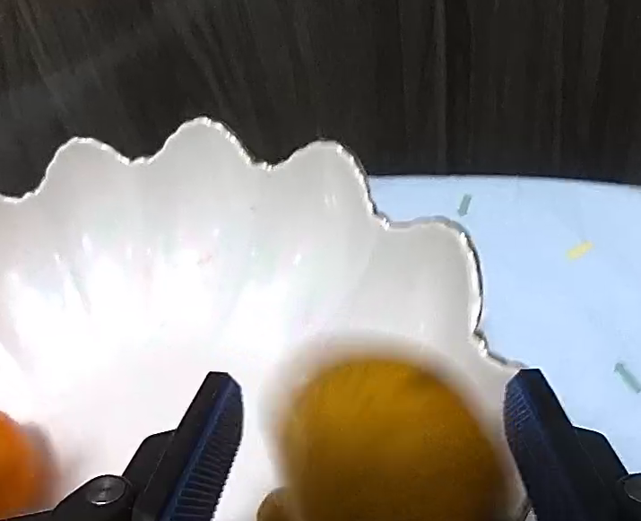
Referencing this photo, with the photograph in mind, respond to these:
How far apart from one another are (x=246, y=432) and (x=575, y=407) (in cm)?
12.7

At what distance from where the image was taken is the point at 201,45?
38.3 cm

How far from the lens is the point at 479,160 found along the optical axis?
0.517 m

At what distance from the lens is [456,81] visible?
48.9 cm

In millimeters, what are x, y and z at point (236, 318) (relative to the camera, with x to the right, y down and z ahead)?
(-36, 25, 231)

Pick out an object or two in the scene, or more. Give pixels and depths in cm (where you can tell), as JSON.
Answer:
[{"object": "mango", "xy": [395, 479]}, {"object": "light-blue cloth", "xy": [633, 318], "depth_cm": 21.0}]

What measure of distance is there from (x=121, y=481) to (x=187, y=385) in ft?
0.483

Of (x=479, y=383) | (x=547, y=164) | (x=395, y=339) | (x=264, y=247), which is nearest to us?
(x=479, y=383)

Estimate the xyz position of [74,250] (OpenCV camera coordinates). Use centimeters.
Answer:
(-11.3, -0.4, 23.7)

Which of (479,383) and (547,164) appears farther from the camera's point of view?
(547,164)

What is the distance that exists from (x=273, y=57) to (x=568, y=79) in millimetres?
227

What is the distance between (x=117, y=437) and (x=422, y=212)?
17.7cm

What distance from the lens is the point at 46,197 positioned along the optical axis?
0.763 ft

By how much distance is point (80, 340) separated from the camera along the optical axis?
0.779 feet

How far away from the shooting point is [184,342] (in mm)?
234

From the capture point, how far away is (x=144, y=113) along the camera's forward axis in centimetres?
39.8

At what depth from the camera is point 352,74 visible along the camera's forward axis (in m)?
0.461

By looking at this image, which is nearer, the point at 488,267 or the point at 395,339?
the point at 395,339
